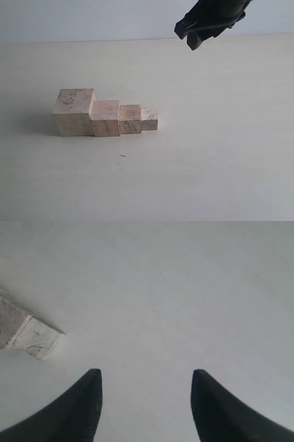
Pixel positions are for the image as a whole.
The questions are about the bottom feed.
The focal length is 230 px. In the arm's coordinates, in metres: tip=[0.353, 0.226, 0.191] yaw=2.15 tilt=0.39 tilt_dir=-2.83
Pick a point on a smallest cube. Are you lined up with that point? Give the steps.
Smallest cube: at (39, 339)
Where the gripper would land: (127, 347)
Gap right in the picture ≈ -0.108 m
Gap up in the picture ≈ 0.013 m
Picture right, in the arm's axes = (cos(yaw), sin(yaw)) = (cos(2.15), sin(2.15)) = (-0.547, 0.837)
Picture up, in the arm's axes = (-sin(yaw), cos(yaw)) = (-0.837, -0.547)
Move = gap right × picture right + gap up × picture up = -0.108 × (-0.547, 0.837) + 0.013 × (-0.837, -0.547) = (0.048, -0.098) m
Target = tip + move = (0.353, 0.226) + (0.048, -0.098) = (0.401, 0.128) m
Distance to move = √(0.048² + (-0.098)²) = 0.109 m
Lined up (within 0.02 m)? 0.109 ≥ 0.02, so no
